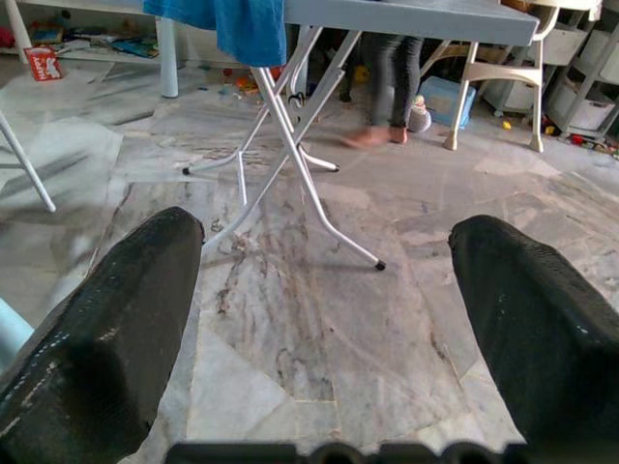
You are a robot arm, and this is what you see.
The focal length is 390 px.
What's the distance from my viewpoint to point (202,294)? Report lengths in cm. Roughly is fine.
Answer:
106
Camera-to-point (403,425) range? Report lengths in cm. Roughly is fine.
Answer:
86
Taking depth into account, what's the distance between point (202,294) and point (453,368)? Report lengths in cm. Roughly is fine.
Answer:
68
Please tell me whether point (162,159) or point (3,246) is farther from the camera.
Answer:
point (162,159)
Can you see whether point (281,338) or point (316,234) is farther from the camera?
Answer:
point (316,234)
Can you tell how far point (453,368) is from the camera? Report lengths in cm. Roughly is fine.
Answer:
99
